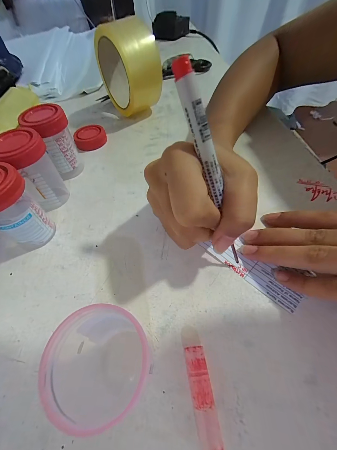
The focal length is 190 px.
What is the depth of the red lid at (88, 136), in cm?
26.5
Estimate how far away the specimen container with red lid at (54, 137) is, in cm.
21.1
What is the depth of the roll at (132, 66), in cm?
27.5
